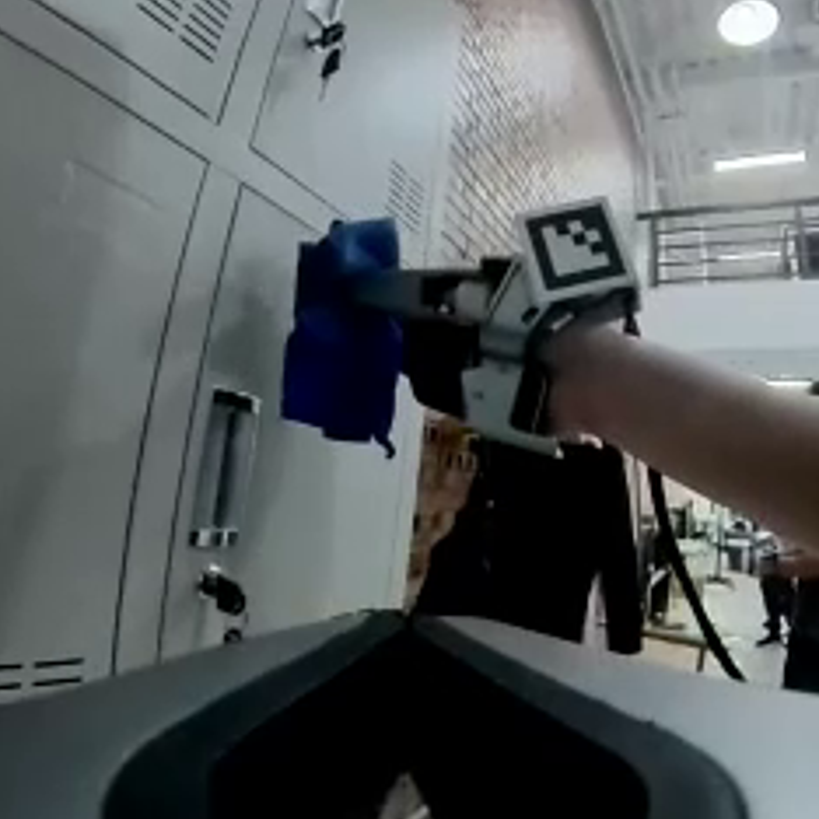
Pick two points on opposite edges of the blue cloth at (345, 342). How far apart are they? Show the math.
Physical span ≈ 15.2 cm
Edges: (333, 438), (361, 223)
Span in pixels = √((361 - 333)² + (438 - 223)²) = 217 px
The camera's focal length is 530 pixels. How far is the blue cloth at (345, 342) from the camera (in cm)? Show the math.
Distance = focal length × physical span / span in pixels = 530 × 15.2 / 217 = 37.1 cm
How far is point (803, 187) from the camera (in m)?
4.928
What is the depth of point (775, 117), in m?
4.619
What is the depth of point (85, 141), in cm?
25.8
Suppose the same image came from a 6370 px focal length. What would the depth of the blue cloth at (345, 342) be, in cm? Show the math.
Distance = focal length × physical span / span in pixels = 6370 × 15.2 / 217 = 446.2 cm
